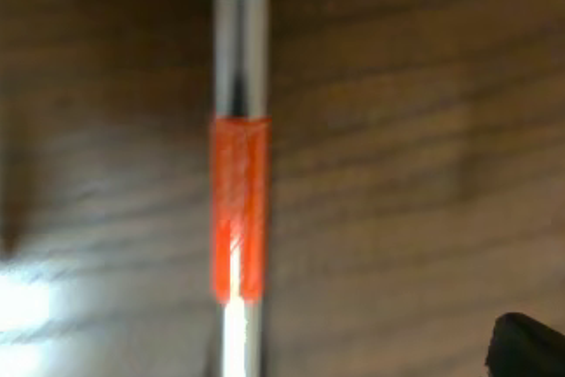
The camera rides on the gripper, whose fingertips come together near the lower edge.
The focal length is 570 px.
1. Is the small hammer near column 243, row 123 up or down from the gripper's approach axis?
up
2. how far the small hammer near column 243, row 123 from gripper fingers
1.6 in
